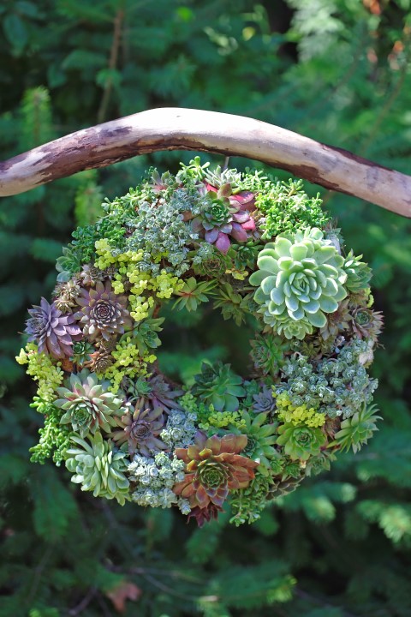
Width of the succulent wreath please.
About 35.5cm.
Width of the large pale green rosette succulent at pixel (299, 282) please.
About 9.2cm.
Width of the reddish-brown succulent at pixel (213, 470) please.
About 8.3cm.
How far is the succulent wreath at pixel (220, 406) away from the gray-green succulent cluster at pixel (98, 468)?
About 13.8cm.
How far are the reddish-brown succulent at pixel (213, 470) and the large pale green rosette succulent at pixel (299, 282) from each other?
About 20.1cm.
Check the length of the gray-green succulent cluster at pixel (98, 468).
About 8.1cm.
